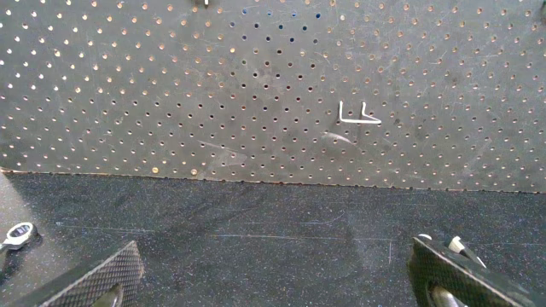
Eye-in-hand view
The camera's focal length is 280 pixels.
Someone sees this photo directly on a screen. Which half, left or right, should they look at to find the silver wrench at (23,231)?
A: right
B: left
B
Suppose the pegboard at (158,88) moved straight down the image without any sideways drift. Would it end up in the right half of the frame?
A: yes
B: no
B
In standard image coordinates, is the x value of the pegboard at (158,88) greater than half the image width?
A: yes
B: no
B
Gripper's trailing side when heading for the silver wrench at (23,231), camera view: right or left?
A: left
B: right
B
